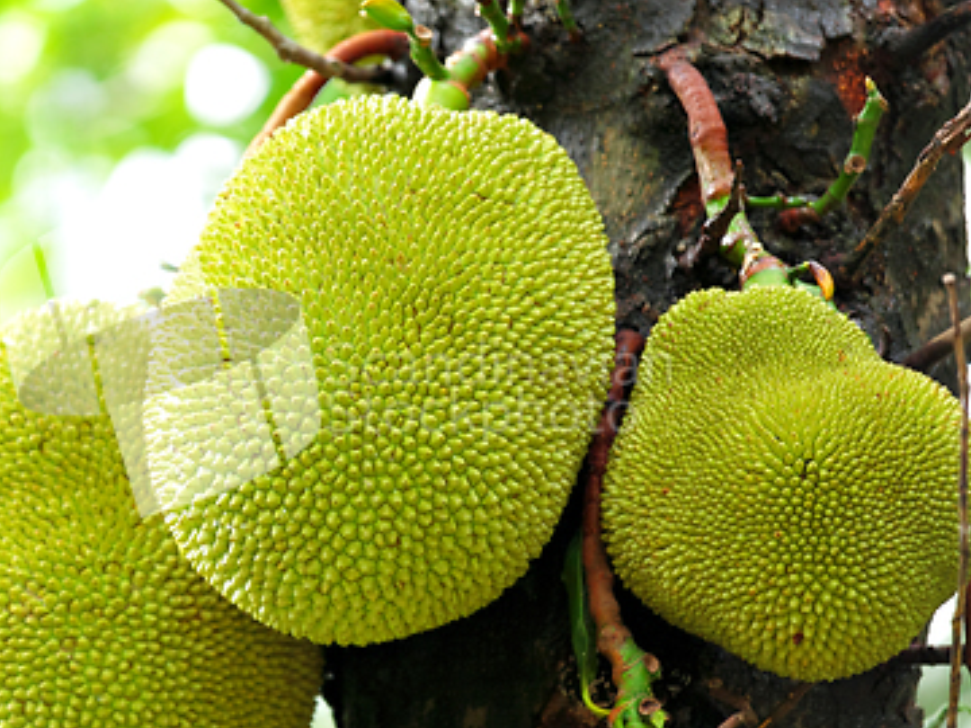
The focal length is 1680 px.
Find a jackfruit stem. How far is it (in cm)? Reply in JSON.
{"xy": [600, 572], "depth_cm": 110.4}
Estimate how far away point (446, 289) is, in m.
1.081
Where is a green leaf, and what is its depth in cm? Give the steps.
Location: (581, 624)
Endpoints: (575, 535), (600, 715)
Size in pixels = √((600 - 575)² + (715 - 535)²) = 182 px
Real size ≈ 12.1 cm
Distance from the camera = focal length · real size / size in pixels = 1680 · 12.1 / 182 = 111.7 cm
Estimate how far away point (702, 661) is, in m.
1.115
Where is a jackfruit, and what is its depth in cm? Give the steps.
Location: (403, 368)
Endpoints: (349, 643), (457, 114)
Size in pixels = √((457 - 349)² + (643 - 114)²) = 540 px
Real size ≈ 34.5 cm
Distance from the camera = focal length · real size / size in pixels = 1680 · 34.5 / 540 = 107.3 cm
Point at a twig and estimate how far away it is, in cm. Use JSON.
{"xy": [961, 521], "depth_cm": 89.2}
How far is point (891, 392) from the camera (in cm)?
104.9
